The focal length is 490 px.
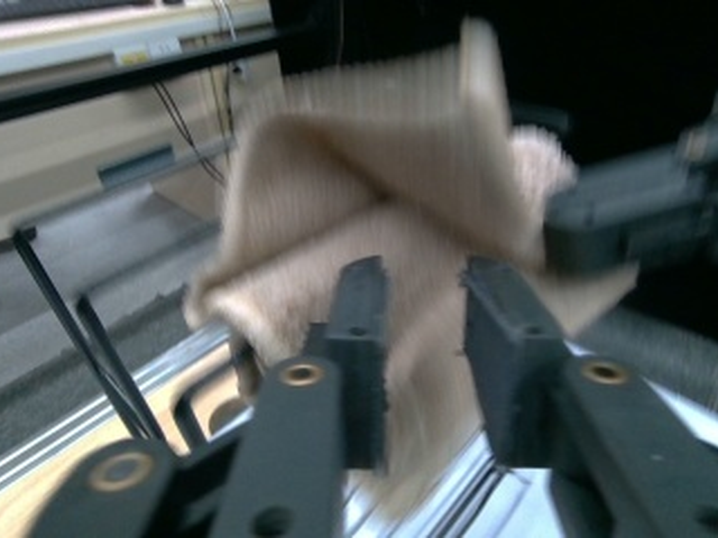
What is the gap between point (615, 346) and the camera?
1.314m

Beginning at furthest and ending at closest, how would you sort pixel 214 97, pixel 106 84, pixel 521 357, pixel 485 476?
pixel 214 97 > pixel 106 84 > pixel 485 476 > pixel 521 357

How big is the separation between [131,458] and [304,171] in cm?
8.9

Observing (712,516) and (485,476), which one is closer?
(712,516)

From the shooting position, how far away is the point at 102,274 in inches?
60.72

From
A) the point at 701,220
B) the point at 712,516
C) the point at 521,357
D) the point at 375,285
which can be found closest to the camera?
the point at 712,516

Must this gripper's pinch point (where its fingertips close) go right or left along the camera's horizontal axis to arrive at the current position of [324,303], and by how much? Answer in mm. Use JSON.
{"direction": "left", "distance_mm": 22}

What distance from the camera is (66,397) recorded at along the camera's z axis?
1.184 metres

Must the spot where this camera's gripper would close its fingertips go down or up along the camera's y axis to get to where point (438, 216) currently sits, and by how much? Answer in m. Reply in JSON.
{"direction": "up", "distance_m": 0.021}

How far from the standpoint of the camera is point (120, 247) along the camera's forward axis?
64.99 inches

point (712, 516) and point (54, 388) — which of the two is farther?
point (54, 388)

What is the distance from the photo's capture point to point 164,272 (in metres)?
1.545

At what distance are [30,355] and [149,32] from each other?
878 millimetres

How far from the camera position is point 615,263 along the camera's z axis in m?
0.129

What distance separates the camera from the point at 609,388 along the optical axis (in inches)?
2.50

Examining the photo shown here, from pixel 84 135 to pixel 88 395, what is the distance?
632mm

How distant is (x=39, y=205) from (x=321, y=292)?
4.354 feet

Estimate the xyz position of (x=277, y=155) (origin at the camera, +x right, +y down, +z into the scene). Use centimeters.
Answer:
(-2.2, -3.0, 13.1)

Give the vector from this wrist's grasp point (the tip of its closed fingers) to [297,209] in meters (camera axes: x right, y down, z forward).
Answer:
(-0.031, -0.023, 0.023)

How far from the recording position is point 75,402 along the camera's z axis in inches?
46.18

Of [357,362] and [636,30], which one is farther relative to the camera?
[636,30]

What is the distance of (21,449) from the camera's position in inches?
42.09

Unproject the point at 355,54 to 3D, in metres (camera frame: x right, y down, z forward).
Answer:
(-0.009, -0.555, 1.255)

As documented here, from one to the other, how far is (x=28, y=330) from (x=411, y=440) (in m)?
1.555

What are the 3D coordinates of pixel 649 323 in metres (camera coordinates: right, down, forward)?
(0.841, 0.159, 1.375)

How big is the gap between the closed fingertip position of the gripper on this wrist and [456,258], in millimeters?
28

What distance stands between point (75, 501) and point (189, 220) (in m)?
1.824
